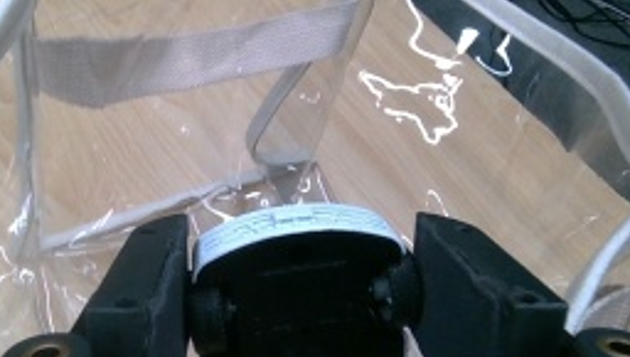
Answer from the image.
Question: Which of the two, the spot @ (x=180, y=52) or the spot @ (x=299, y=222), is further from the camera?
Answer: The spot @ (x=180, y=52).

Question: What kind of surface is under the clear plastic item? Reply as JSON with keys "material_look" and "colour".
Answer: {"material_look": "wood grain", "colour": "light brown"}

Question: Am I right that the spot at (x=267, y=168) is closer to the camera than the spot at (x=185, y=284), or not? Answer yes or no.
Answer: No.

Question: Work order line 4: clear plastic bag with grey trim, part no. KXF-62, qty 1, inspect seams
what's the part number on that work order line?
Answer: The part number is KXF-62.

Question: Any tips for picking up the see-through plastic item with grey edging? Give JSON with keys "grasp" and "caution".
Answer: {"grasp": "pinch it by the grey edging or the fabric-like band", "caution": "the clear film is floppy and shiny, so move slowly and don't rely on depth readings through it"}

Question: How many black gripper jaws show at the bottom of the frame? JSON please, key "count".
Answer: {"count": 2}

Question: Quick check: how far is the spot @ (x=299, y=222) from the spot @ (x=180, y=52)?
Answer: 0.154 m.

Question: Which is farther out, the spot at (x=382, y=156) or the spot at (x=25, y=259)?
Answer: The spot at (x=382, y=156).

